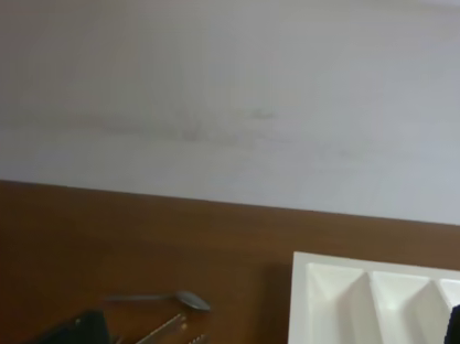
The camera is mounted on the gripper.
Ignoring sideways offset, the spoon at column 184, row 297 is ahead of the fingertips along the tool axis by 0.266 meters.
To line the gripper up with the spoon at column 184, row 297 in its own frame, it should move 0.116 meters to the left and 0.225 meters down.
